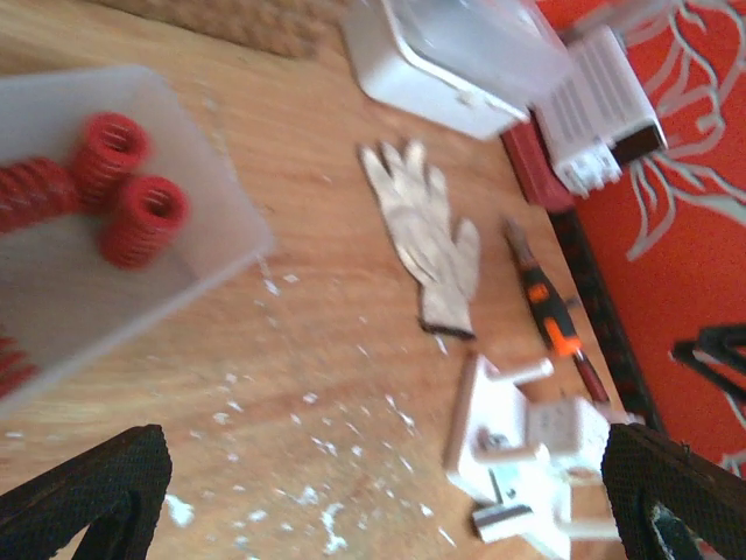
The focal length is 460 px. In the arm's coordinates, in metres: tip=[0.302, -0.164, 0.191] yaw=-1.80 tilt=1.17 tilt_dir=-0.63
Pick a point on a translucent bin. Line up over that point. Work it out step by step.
Translucent bin: at (82, 308)
Going straight down, the gripper lands at: (126, 512)
Offset right in the image: about -0.048 m
Offset up in the image: about 0.088 m
Image right, in the arm's axes = (cos(yaw), sin(yaw)) = (cos(-1.80), sin(-1.80)) = (-0.227, -0.974)
Image up, in the arm's axes = (-sin(yaw), cos(yaw)) = (0.974, -0.227)
Move = offset right * image right + offset up * image up = -0.048 * (-0.227, -0.974) + 0.088 * (0.974, -0.227) = (0.097, 0.027) m
Goal = tip + move = (0.302, -0.164) + (0.097, 0.027) = (0.399, -0.137) m
Length of the move = sqrt(0.097^2 + 0.027^2) = 0.101 m
Already lined up (within 0.02 m)? 0.101 >= 0.02, so no
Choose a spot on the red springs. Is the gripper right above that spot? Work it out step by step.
Red springs: at (141, 219)
Going straight down, the gripper lands at: (126, 512)
Offset right in the image: about -0.043 m, ignoring height (the point only appears right of the landing spot because of the viewpoint)
Offset up in the image: about 0.114 m
Image right, in the arm's axes = (cos(yaw), sin(yaw)) = (cos(-1.80), sin(-1.80)) = (-0.227, -0.974)
Image up, in the arm's axes = (-sin(yaw), cos(yaw)) = (0.974, -0.227)
Move = offset right * image right + offset up * image up = -0.043 * (-0.227, -0.974) + 0.114 * (0.974, -0.227) = (0.121, 0.016) m
Goal = tip + move = (0.302, -0.164) + (0.121, 0.016) = (0.423, -0.148) m
Length of the move = sqrt(0.121^2 + 0.016^2) = 0.122 m
Lined up (within 0.02 m)? 0.122 >= 0.02, so no
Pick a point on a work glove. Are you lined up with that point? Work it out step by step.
Work glove: at (429, 232)
Going straight down, the gripper lands at: (126, 512)
Offset right in the image: about 0.208 m
Offset up in the image: about 0.269 m
Image right, in the arm's axes = (cos(yaw), sin(yaw)) = (cos(-1.80), sin(-1.80)) = (-0.227, -0.974)
Image up, in the arm's axes = (-sin(yaw), cos(yaw)) = (0.974, -0.227)
Move = offset right * image right + offset up * image up = 0.208 * (-0.227, -0.974) + 0.269 * (0.974, -0.227) = (0.215, -0.264) m
Goal = tip + move = (0.302, -0.164) + (0.215, -0.264) = (0.517, -0.428) m
Length of the move = sqrt(0.215^2 + (-0.264)^2) = 0.340 m
Lined up (within 0.02 m)? 0.340 >= 0.02, so no
